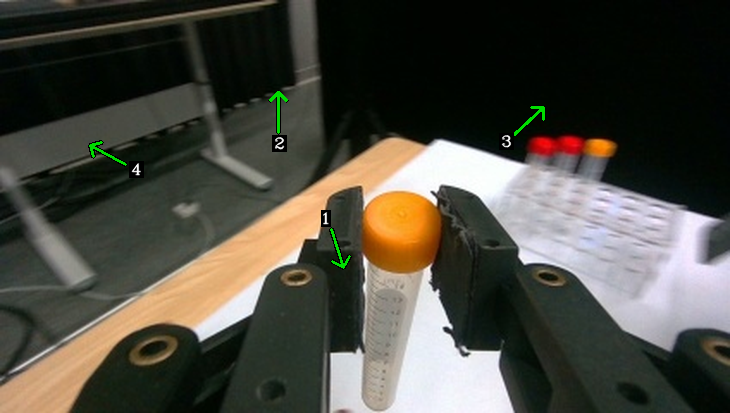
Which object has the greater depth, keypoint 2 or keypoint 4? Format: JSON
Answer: {"answer": "keypoint 2"}
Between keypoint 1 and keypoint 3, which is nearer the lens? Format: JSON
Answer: {"answer": "keypoint 1"}
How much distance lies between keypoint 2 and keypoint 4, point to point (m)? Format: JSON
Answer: {"answer_m": 1.36}
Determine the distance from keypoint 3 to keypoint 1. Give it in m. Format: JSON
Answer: {"answer_m": 1.12}
